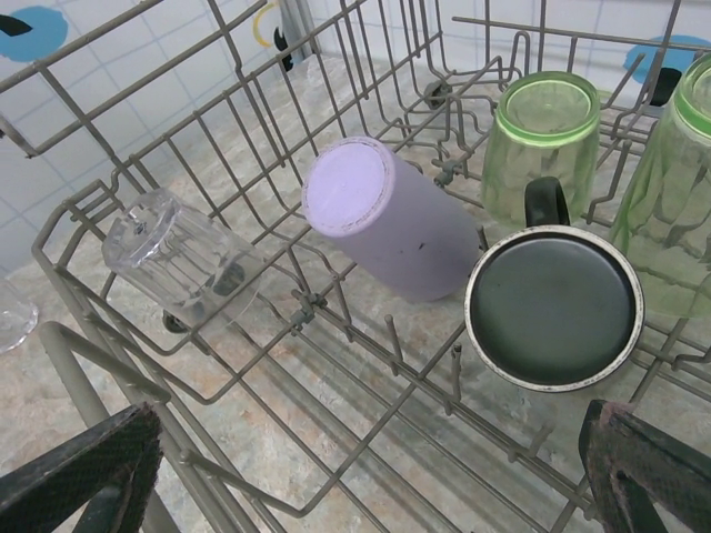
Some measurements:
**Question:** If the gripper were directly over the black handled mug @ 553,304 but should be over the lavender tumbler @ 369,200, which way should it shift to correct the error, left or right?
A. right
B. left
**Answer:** B. left

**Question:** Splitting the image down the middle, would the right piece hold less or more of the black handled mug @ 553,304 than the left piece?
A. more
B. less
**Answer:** A. more

